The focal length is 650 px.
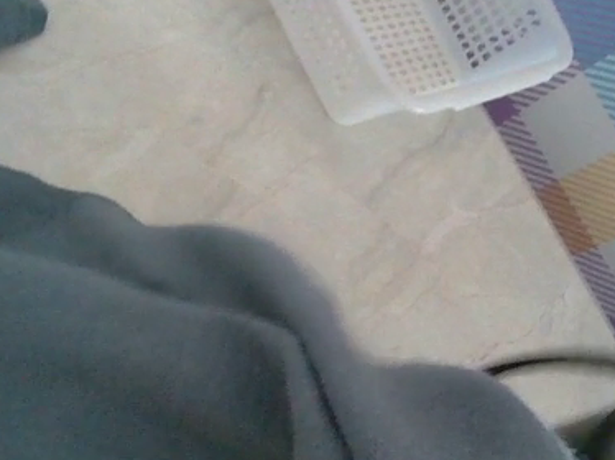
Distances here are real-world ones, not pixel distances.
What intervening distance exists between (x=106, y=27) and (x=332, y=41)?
15.8 cm

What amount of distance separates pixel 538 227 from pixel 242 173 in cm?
32.7

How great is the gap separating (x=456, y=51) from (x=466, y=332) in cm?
28.8

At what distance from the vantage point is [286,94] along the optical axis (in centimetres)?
52.7

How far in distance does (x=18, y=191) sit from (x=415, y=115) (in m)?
0.362

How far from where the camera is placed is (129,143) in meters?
0.441

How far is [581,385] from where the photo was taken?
593 mm

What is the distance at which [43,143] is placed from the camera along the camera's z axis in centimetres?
41.1

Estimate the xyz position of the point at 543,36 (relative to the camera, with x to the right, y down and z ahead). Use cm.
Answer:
(21.8, -17.8, 58.9)

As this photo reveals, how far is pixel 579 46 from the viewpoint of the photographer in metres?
0.640

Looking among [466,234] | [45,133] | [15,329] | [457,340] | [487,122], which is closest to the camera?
[15,329]

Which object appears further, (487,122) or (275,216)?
(487,122)

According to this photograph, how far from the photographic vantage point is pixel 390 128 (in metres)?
0.576

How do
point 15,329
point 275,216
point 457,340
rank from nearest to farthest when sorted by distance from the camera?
1. point 15,329
2. point 275,216
3. point 457,340

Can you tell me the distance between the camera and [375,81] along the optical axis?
44.5 centimetres

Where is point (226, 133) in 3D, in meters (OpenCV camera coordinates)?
(-0.059, -0.070, 0.484)

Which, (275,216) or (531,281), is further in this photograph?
(531,281)

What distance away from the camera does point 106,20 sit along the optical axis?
18.28 inches

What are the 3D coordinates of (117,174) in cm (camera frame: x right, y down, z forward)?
(-12.2, -3.5, 42.9)

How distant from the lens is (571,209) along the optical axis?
71.1 centimetres

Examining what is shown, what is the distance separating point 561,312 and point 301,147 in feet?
1.013

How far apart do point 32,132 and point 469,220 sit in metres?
0.369

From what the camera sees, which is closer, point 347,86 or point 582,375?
point 347,86
